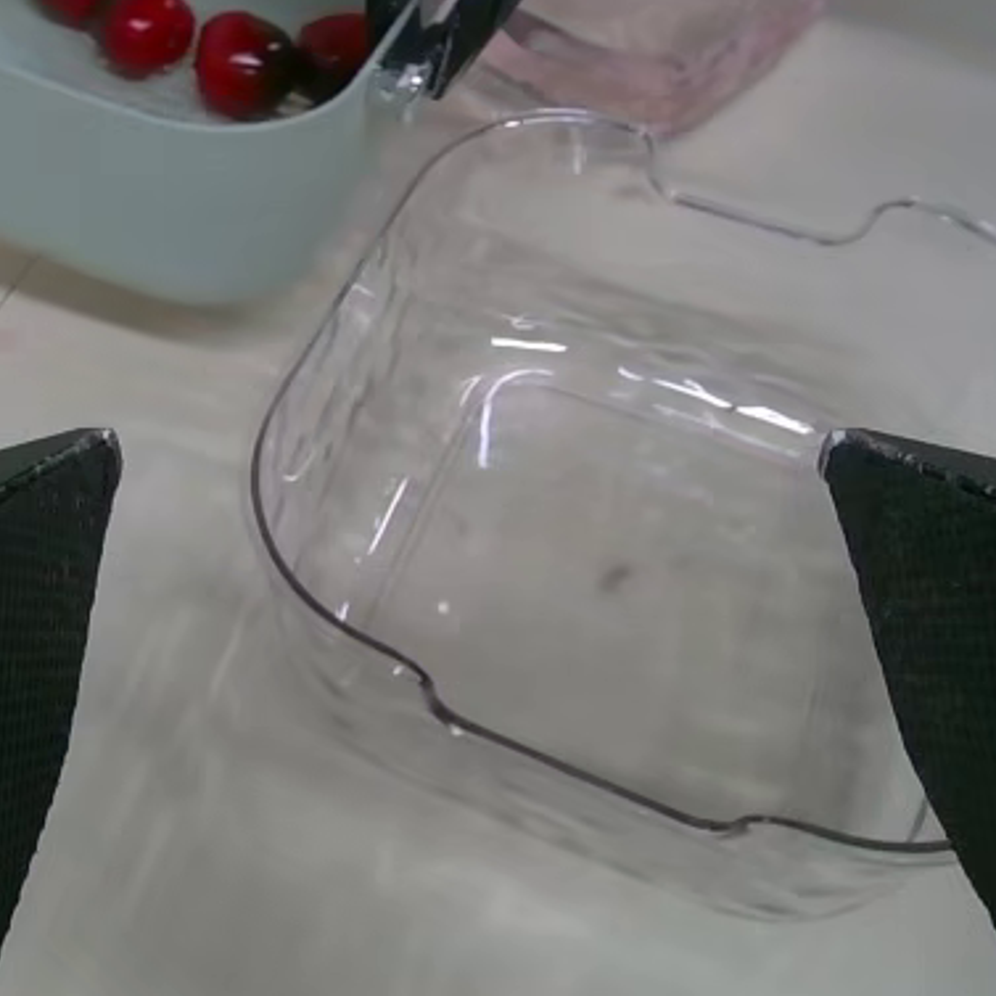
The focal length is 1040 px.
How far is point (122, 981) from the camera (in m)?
0.199
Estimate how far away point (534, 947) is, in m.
0.205
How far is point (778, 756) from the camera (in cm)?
22.9
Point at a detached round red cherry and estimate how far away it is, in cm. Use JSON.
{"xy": [244, 67], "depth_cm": 30.8}
